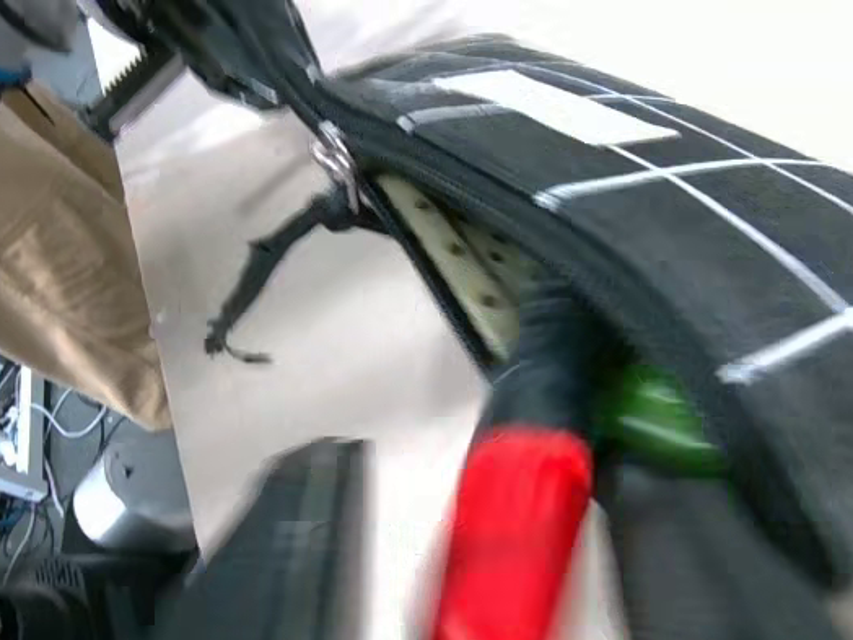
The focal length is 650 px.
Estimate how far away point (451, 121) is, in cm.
13.0
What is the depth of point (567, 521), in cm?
7.2
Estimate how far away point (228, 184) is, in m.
0.336
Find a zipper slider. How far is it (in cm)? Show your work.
Location: (329, 150)
Endpoints: (319, 127), (357, 212)
Span in the image = sqrt((357 - 319)**2 + (212 - 127)**2) = 93 px
Actual span ~ 2.2 cm
Distance = focal length * actual span / span in the image = 650 * 2.2 / 93 = 15.4 cm
